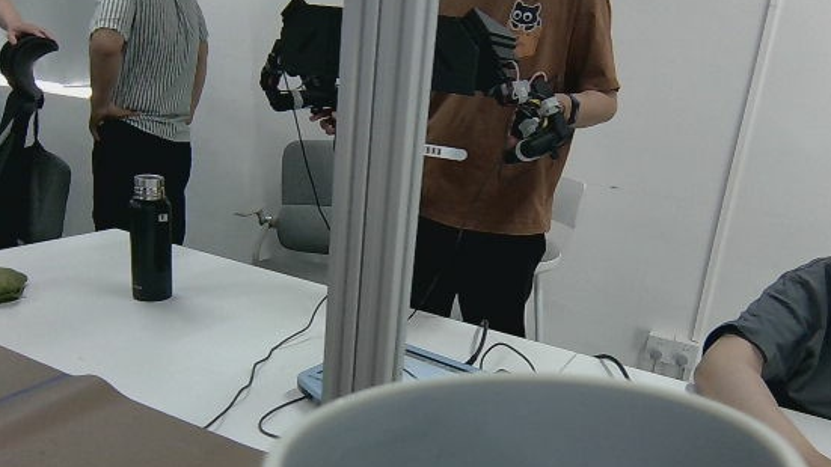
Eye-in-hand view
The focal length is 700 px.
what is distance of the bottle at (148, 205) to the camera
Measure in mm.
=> 1230 mm
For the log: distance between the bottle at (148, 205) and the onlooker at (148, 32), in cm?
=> 116.3 cm
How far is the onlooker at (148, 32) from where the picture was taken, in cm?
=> 211.9 cm
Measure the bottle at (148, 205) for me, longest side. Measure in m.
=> 0.229 m
